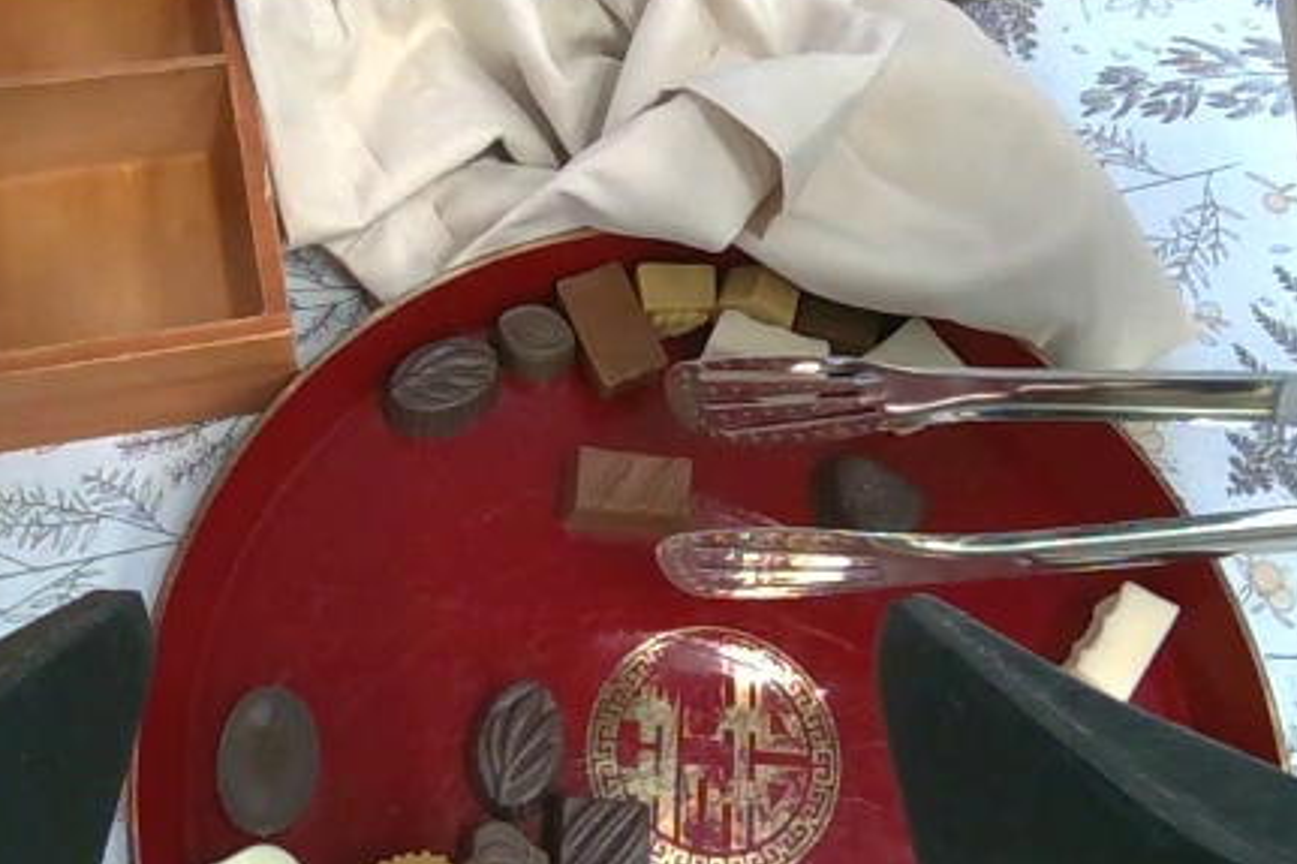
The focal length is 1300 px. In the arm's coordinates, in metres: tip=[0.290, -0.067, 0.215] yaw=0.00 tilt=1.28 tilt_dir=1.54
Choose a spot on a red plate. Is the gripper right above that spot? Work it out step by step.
Red plate: pixel (389, 585)
Spot straight below the gripper: (449, 830)
Gap right in the image ≈ -0.018 m
Gap up in the image ≈ 0.064 m
Image right, in the arm's axes = (cos(yaw), sin(yaw)) = (cos(0.00), sin(0.00)) = (1.000, 0.000)
Image up, in the arm's axes = (-sin(yaw), cos(yaw)) = (0.000, 1.000)
Move = gap right × image right + gap up × image up = -0.018 × (1.000, 0.000) + 0.064 × (0.000, 1.000) = (-0.018, 0.064) m
New position = tip + move = (0.290, -0.067) + (-0.018, 0.064) = (0.272, -0.003) m
Length of the move = √((-0.018)² + 0.064²) = 0.066 m
Lined up (within 0.02 m)? 0.066 ≥ 0.02, so no
